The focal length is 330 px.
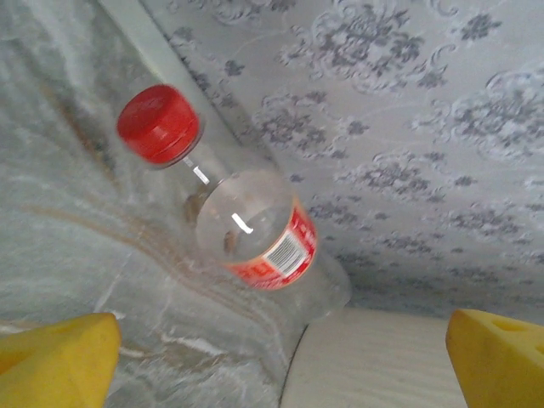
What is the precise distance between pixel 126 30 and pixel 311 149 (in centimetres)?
14.1

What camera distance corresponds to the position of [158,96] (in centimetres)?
12.7

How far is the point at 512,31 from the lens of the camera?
14.0cm

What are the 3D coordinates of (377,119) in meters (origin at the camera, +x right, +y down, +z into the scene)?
(0.063, -0.053, 0.205)

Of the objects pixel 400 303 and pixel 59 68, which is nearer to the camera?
pixel 59 68

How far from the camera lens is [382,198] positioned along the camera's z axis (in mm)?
280

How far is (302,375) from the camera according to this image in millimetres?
330

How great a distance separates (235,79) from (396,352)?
28.1 centimetres

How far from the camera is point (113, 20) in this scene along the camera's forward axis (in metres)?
0.15

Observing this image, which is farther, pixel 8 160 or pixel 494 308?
pixel 494 308

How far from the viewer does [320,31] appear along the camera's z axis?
0.544 ft

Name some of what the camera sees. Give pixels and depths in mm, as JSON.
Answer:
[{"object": "red-capped bottle", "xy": [251, 230], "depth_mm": 175}, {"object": "marble counter", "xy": [77, 239], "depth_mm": 141}, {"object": "patterned wall", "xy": [408, 102], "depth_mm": 188}]

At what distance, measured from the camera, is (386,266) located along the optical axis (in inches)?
16.06

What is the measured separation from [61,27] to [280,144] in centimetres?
15.6

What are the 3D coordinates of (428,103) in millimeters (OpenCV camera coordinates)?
(85, -56, 184)

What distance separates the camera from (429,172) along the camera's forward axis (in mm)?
235

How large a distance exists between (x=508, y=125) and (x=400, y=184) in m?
0.09

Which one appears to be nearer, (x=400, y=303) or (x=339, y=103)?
(x=339, y=103)
